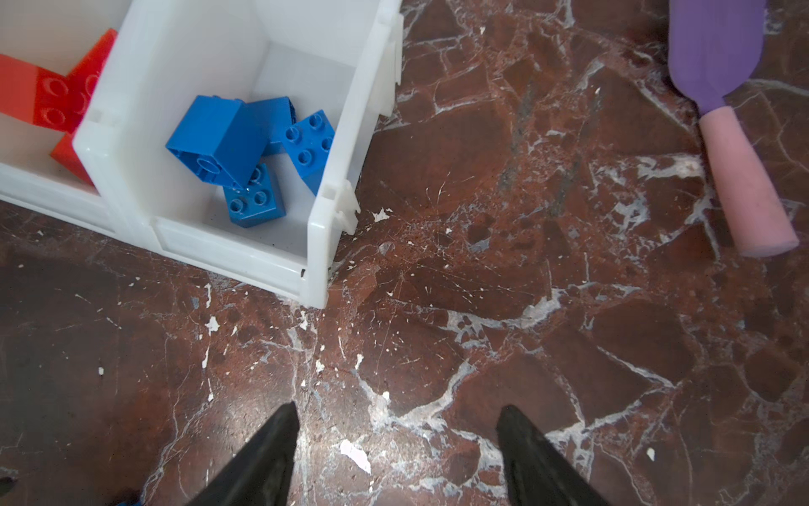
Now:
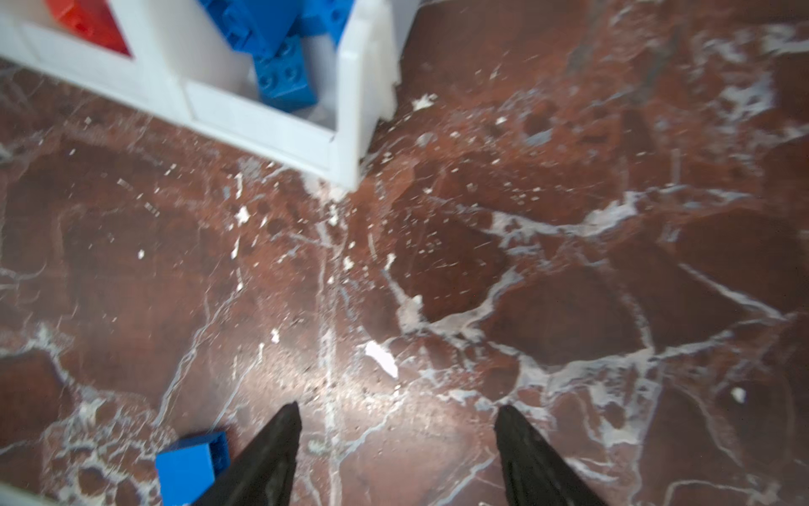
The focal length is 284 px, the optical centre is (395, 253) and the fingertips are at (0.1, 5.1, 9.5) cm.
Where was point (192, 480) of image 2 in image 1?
out of view
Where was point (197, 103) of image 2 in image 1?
[168, 236]
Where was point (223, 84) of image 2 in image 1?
[192, 212]
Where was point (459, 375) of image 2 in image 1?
[427, 464]
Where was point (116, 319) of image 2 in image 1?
[70, 444]
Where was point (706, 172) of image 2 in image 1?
[608, 271]
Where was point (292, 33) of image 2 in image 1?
[262, 159]
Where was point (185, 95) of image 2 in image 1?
[156, 231]
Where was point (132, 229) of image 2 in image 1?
[90, 345]
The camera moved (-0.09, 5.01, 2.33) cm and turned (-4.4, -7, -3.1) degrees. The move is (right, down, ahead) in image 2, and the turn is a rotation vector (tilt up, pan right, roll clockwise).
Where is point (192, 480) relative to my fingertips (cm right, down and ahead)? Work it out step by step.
In image 1: out of view, so can't triangulate
Depth ≈ 17.7 cm
Right of the camera ≈ -12.7 cm
Down from the camera ≈ 13.2 cm
From the fingertips = (right, down, depth) - fingertips = (-12.7, 13.2, 17.7) - (0.1, 5.1, 9.5) = (-12.8, 8.1, 8.2) cm
Would closing now pinch that exact spot? no
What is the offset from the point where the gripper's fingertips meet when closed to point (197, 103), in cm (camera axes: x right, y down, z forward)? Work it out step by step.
In image 1: (168, 236)
Lens distortion: small, but non-square pixels can throw off triangulation
Depth ≈ 16.1 cm
Right of the camera ≈ -11.2 cm
Down from the camera ≈ -8.0 cm
From the fingertips = (right, down, depth) - fingertips = (-11.2, -8.0, 16.1) - (0.1, 5.1, 9.5) = (-11.3, -13.1, 6.6) cm
Would closing now pinch that exact spot? no
